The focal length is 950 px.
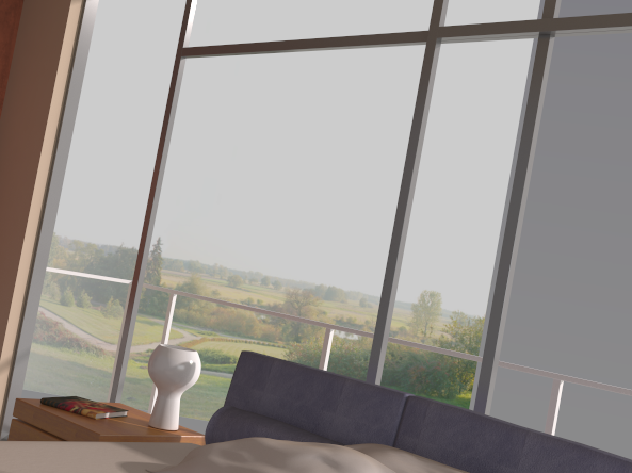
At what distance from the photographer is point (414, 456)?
299 centimetres

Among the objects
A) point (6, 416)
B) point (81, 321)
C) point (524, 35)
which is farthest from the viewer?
point (81, 321)

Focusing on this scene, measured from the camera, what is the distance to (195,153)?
22.7 metres

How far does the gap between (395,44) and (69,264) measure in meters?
19.1

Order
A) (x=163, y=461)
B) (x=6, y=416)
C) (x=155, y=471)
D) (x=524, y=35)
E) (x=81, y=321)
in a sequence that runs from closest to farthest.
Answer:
(x=155, y=471) < (x=163, y=461) < (x=524, y=35) < (x=6, y=416) < (x=81, y=321)

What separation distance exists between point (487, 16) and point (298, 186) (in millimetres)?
6410

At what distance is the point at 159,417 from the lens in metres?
3.90

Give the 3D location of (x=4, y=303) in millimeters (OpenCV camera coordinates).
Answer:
(-1899, 407, 5668)

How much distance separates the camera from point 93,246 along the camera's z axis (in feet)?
72.9

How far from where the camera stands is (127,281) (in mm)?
6250

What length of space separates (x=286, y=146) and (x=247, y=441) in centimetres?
2019

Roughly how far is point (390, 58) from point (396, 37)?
64.6ft

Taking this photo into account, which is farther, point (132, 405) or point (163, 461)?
point (132, 405)

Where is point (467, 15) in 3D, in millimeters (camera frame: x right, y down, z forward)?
(3755, -5507, 23803)

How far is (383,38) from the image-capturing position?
4209 mm

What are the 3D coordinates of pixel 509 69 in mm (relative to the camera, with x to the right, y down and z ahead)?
(4827, -4164, 23931)

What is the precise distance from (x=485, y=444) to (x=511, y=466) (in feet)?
0.36

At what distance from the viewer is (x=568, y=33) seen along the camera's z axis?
3617 millimetres

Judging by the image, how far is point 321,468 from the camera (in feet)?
9.18

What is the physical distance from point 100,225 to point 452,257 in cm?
862

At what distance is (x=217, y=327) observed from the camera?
22.6 m

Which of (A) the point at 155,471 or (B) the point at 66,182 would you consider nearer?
(A) the point at 155,471

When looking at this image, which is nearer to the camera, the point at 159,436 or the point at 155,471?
the point at 155,471
